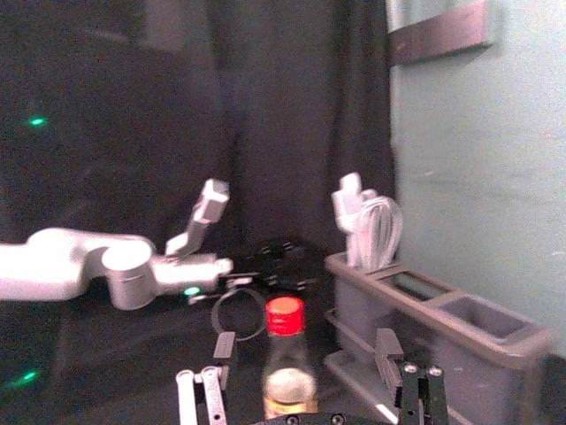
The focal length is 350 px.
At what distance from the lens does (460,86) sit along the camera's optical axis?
2.776 ft

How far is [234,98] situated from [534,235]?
77.2cm

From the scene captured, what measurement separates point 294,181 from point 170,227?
1.216 ft

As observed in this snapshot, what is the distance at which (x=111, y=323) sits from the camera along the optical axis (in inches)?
24.35

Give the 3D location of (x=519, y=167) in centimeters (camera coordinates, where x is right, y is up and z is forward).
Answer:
(52.6, 10.1, 76.6)

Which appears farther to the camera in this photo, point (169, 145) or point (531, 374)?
point (169, 145)

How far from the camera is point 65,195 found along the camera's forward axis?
0.80m

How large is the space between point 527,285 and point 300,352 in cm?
73.3

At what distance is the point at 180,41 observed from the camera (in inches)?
31.20

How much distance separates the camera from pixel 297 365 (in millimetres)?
313

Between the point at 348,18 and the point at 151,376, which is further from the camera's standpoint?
the point at 348,18

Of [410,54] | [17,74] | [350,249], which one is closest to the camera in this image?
[350,249]

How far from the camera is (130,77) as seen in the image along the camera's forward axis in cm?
78.0

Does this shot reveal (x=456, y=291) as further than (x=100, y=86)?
No

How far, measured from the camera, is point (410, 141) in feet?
3.29

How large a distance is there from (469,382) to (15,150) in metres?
0.90

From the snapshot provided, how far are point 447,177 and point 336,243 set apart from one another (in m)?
0.39

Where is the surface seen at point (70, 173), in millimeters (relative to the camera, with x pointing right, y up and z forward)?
(-485, 92, 789)

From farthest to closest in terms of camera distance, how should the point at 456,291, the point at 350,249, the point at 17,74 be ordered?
the point at 17,74, the point at 350,249, the point at 456,291

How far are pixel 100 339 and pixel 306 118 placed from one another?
2.380ft

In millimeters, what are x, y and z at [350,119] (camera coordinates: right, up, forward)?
(198, 274, 1012)

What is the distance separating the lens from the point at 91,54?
29.23 inches

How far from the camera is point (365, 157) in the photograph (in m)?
1.04
